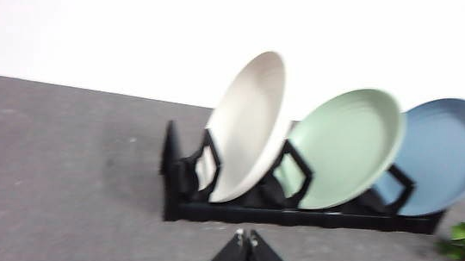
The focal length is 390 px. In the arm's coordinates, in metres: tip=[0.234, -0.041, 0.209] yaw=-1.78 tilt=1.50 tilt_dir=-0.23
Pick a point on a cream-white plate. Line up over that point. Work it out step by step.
Cream-white plate: at (250, 126)
Where the gripper would land: below the image
Gap right in the image ≈ 0.026 m
Gap up in the image ≈ 0.368 m
Image right, in the arm's axes = (cos(yaw), sin(yaw)) = (cos(-1.78), sin(-1.78)) = (-0.208, -0.978)
Image up, in the arm's axes = (-sin(yaw), cos(yaw)) = (0.978, -0.208)
Move = gap right × image right + gap up × image up = 0.026 × (-0.208, -0.978) + 0.368 × (0.978, -0.208) = (0.354, -0.102) m
Goal = tip + move = (0.234, -0.041) + (0.354, -0.102) = (0.588, -0.143) m
Distance to move = √(0.354² + (-0.102)²) = 0.368 m
Lined up to begin with (within 0.02 m)? 0.368 ≥ 0.02, so no
